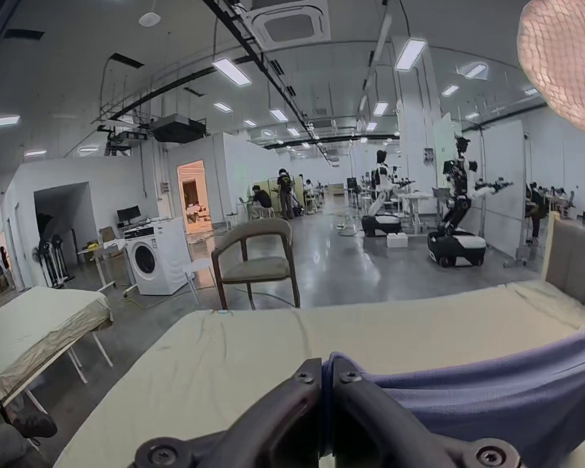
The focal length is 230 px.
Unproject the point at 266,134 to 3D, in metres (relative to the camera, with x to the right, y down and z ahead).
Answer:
(-0.987, -3.471, 7.695)

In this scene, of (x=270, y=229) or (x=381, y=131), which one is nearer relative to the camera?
(x=270, y=229)

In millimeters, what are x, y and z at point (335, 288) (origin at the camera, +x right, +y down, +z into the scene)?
(430, 556, 2280)

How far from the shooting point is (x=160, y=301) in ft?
7.85

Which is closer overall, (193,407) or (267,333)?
(193,407)

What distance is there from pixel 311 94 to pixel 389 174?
5053mm

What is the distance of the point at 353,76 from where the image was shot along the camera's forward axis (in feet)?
19.91

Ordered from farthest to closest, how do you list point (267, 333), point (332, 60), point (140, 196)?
point (140, 196), point (332, 60), point (267, 333)

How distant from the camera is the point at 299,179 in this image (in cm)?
719.4

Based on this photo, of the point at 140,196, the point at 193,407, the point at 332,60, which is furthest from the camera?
the point at 140,196

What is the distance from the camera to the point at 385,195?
3.82 metres

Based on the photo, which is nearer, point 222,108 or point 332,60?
point 332,60

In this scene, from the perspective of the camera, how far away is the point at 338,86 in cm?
661.5

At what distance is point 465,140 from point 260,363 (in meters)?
2.94

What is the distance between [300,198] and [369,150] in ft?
9.03

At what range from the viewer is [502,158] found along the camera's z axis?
2061mm

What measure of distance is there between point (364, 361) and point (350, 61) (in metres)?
7.33

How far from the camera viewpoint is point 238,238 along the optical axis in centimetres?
194.2

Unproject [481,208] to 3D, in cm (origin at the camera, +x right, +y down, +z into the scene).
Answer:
(284.4, -47.8, 275.0)

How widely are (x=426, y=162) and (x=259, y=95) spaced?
17.683ft

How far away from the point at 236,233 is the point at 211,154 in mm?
5826

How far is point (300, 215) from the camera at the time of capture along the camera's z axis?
7.28m

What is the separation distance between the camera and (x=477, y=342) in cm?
55.1
